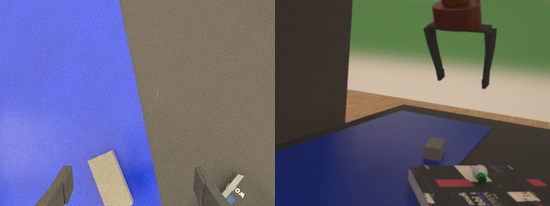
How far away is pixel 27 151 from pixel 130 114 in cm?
14.3

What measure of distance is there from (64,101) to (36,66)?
2.47 inches

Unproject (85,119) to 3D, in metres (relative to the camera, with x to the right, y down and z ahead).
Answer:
(-0.069, 0.021, 0.321)

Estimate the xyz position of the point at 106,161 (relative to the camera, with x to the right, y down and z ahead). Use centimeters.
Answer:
(-3.6, 6.9, 28.9)

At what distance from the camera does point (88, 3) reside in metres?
0.346

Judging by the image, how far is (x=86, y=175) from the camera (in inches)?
12.19

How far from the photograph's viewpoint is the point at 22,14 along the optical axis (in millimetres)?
344

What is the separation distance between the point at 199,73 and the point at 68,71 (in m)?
0.176

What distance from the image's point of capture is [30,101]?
325mm

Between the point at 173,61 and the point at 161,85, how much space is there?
0.038 metres

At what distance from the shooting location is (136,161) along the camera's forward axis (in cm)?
31.3

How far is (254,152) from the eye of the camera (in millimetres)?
317

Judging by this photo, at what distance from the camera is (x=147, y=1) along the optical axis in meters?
0.349

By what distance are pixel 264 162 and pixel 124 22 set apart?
0.260 meters

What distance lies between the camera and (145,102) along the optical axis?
1.072 ft

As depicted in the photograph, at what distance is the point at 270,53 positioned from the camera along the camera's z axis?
0.337 metres

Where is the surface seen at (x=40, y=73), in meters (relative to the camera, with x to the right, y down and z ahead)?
(-0.132, -0.041, 0.331)
